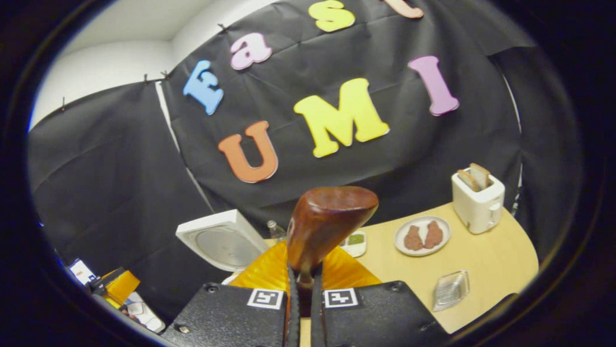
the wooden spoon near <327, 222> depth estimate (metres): 0.07
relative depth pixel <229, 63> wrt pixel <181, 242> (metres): -0.17
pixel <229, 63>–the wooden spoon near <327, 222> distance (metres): 1.07
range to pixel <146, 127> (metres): 0.74
